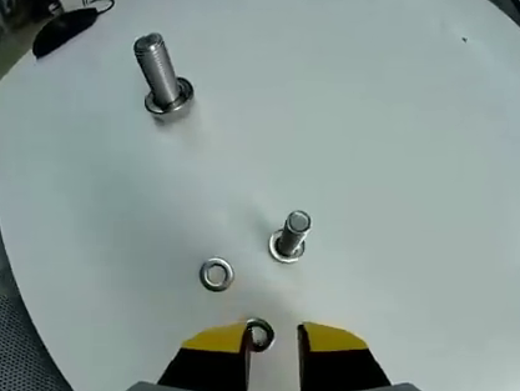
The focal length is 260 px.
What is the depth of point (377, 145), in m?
0.177
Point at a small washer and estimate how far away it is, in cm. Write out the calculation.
Pixel: (217, 265)
Opposite edges: (216, 257), (216, 291)
Apparent size = 291 - 257 = 34 px
Actual size ≈ 2.0 cm
Depth = focal length * actual size / apparent size = 260 * 2.0 / 34 = 15.3 cm
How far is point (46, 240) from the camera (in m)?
0.150
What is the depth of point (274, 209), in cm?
16.0
